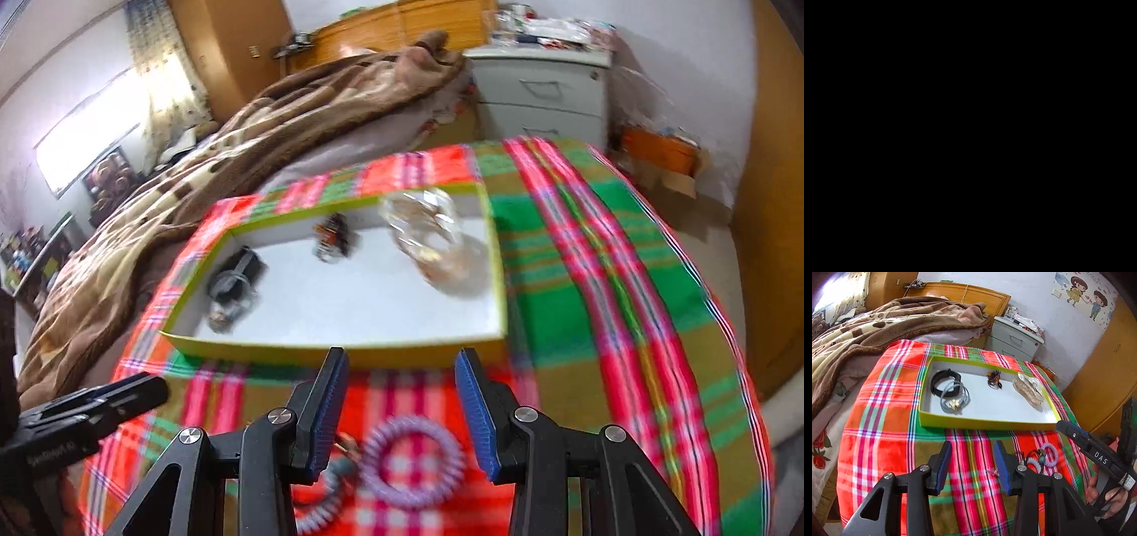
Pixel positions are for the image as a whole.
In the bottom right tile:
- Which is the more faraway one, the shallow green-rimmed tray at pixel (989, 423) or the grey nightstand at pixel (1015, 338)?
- The grey nightstand lies farther out.
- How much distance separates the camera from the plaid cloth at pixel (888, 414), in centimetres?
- It's roughly 15.8 centimetres from the lens.
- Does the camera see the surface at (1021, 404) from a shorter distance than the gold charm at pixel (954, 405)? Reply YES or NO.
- NO.
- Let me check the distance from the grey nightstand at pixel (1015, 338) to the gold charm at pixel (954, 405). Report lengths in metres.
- I'd say 0.844 metres.
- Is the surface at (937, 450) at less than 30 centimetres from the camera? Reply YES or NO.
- YES.
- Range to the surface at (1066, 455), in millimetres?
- Depth: 213 millimetres.
